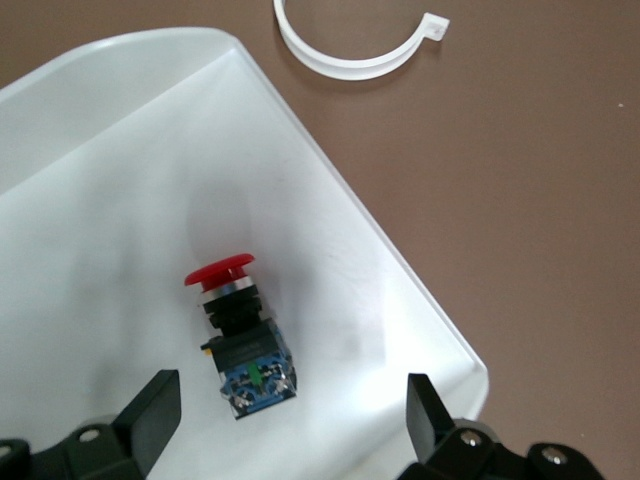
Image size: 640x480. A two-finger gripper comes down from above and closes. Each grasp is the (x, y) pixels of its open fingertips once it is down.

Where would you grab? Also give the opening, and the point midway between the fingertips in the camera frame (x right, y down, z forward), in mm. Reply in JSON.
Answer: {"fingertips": [[191, 351], [293, 311]], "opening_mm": 60, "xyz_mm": [-44, 50, 214]}

